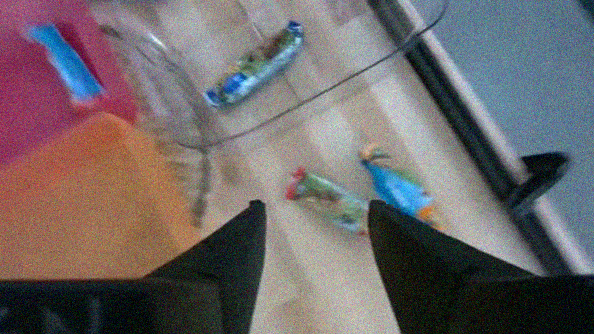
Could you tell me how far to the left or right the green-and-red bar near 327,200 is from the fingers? 0.9 in to the right.
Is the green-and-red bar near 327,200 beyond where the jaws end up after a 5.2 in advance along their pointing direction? yes
